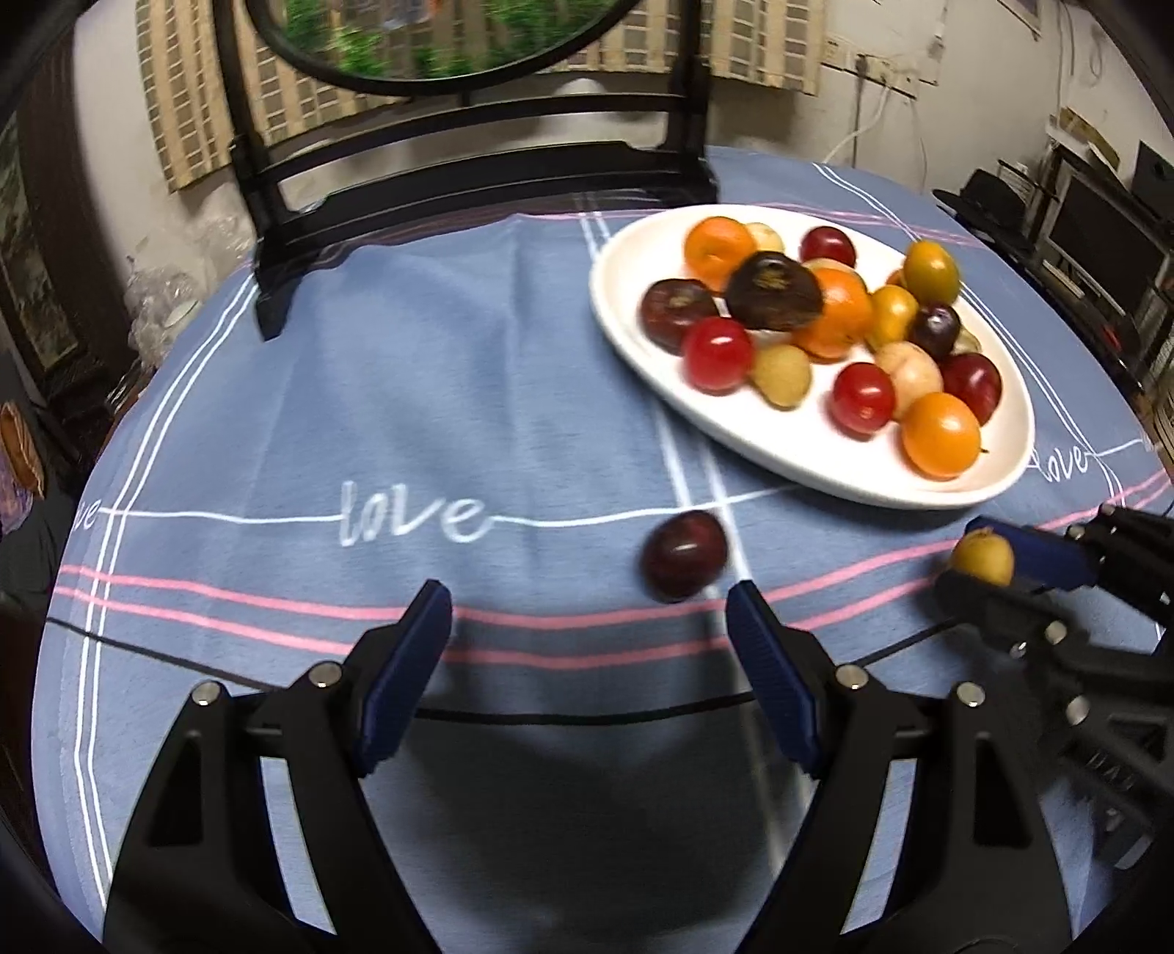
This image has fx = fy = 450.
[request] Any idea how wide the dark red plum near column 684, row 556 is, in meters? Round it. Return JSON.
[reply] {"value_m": 0.03}
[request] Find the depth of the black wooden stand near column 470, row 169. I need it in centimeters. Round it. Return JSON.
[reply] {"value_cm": 28}
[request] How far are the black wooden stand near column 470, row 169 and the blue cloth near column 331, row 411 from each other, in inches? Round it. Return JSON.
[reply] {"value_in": 9}
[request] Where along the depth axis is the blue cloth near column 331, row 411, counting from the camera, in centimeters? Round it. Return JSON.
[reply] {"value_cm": 19}
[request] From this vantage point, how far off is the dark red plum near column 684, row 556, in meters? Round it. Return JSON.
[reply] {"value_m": 0.13}
